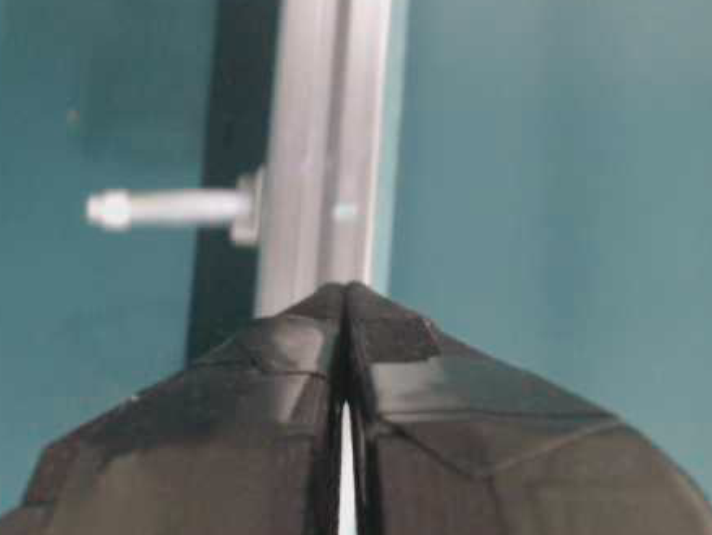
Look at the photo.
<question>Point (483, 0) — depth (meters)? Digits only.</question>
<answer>0.319</answer>
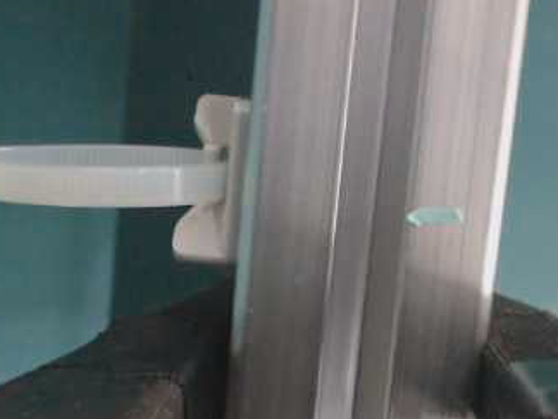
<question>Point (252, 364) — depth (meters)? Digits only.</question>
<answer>0.117</answer>
